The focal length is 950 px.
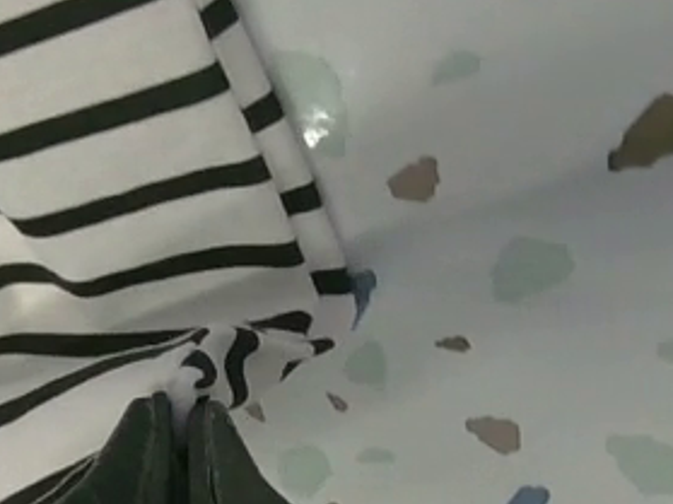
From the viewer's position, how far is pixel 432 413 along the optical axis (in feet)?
0.640

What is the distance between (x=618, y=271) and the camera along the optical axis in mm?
170

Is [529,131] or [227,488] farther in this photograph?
[529,131]

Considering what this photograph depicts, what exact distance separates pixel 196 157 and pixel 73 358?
0.061 m

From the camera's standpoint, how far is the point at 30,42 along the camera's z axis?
0.172 m

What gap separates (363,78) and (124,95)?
44mm

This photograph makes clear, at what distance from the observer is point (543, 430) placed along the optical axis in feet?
0.622

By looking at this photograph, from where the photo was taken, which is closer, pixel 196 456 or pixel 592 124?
pixel 196 456

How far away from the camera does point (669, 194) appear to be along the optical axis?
161 millimetres

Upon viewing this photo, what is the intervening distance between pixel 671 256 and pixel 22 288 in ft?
0.426

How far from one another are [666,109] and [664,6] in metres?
0.016

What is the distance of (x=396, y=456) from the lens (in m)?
0.203

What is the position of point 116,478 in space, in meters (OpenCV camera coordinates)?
(-0.024, 0.025, 0.102)

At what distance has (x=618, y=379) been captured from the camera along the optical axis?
0.180m

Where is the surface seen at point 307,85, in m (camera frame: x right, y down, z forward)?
(-0.006, -0.029, 0.168)

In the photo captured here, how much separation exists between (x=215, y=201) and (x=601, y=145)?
0.222 feet

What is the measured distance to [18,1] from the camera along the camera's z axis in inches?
6.66

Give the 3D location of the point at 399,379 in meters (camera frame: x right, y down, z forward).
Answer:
(0.012, 0.026, 0.193)

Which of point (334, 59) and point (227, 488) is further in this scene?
point (334, 59)

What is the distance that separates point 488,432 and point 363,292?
0.126ft

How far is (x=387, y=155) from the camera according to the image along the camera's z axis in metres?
0.171
